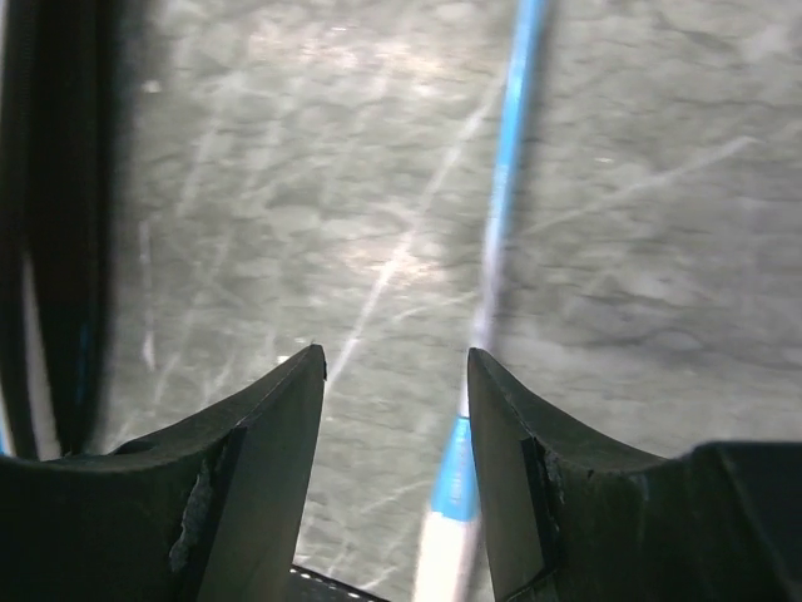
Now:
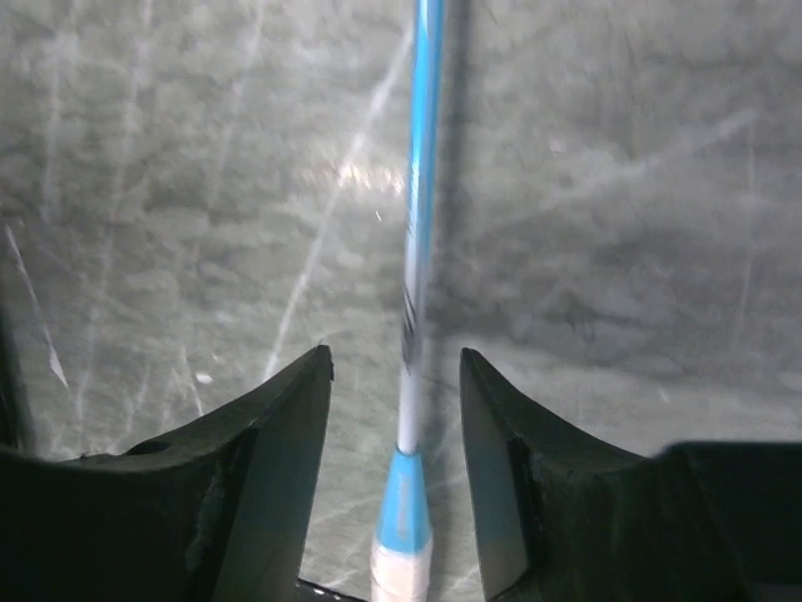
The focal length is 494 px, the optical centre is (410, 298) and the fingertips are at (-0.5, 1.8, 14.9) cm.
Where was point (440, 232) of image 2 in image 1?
[510, 227]
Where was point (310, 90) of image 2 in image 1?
[419, 116]
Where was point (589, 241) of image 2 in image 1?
[626, 235]
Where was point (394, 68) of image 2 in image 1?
[486, 101]
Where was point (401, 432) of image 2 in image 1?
[463, 407]
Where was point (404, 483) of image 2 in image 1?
[462, 451]
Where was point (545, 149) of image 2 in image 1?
[594, 163]
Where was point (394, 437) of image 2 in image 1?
[453, 415]
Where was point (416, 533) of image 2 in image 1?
[468, 503]
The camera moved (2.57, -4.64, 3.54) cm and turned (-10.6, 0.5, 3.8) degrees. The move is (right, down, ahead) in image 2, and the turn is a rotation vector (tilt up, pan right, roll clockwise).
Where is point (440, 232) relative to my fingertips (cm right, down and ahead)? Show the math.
In image 1: (510, 227)
Lens distortion: small
With the camera's turn undone = (510, 227) rotated by (10.6, -0.5, -3.8) degrees = (502, 124)
Disparity in y = 124 - 232 = -108 px
Pixels from centre = 124 - 298 = -174 px
Depth = (focal length · move down - pixels from centre · move ahead) / disparity = (494 · (-4.64) - (-174) · 3.54) / (-108) = (-2292.16 - (-615.96)) / (-108) = -1676.2 / (-108) = 15.5 cm
Right of the camera = (x - centre x) · depth / focal length = (440 - 410) · 15.5 / 494 = 0.9 cm
Down from the camera = (y - centre y) · depth / focal length = (232 - 298) · 15.5 / 494 = -2.1 cm
From the fingertips = (right, down, depth) - fingertips = (0.9, -2.1, 15.5) - (-0.5, 1.8, 14.9) = (1.4, -3.9, 0.6) cm
Between the fingers? no
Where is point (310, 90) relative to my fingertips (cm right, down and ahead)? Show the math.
In image 1: (419, 116)
Lens distortion: small
With the camera's turn undone = (419, 116) rotated by (10.6, -0.5, -3.8) degrees = (399, 3)
Disparity in x = 399 - 310 = 89 px
Pixels from centre = 399 - 410 = -11 px
Depth = (focal length · move right - pixels from centre · move ahead) / disparity = (494 · 2.57 - (-11) · 3.54) / 89 = (1269.58 - (-38.94)) / 89 = 1308.52 / 89 = 14.7 cm
Right of the camera = (x - centre x) · depth / focal length = (310 - 410) · 14.7 / 494 = -3.0 cm
Down from the camera = (y - centre y) · depth / focal length = (90 - 298) · 14.7 / 494 = -6.2 cm
From the fingertips = (right, down, depth) - fingertips = (-3.0, -6.2, 14.7) - (-0.5, 1.8, 14.9) = (-2.5, -8.0, -0.2) cm
Between the fingers? no
